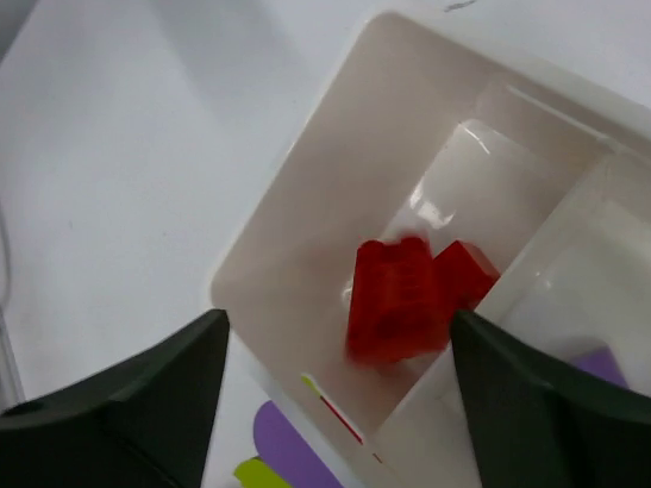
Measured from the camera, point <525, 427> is 0.088 m away.
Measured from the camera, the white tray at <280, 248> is 0.207 m away.
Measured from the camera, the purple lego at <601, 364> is 0.182 m away.
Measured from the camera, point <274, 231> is 0.198 m away.
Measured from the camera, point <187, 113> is 0.349 m away.
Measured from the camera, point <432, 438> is 0.195 m away.
